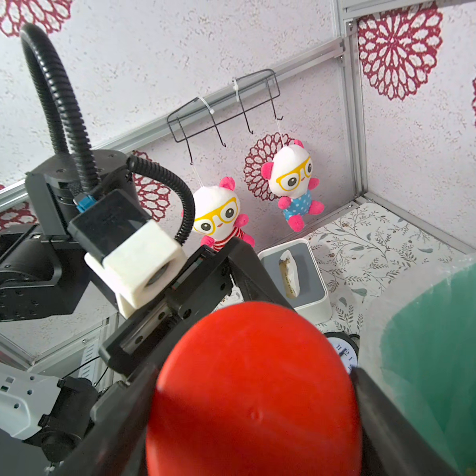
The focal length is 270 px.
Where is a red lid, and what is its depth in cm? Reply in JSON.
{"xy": [255, 405], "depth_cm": 7.3}
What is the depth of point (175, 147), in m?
0.59
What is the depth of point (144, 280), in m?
0.12
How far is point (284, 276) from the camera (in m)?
0.57
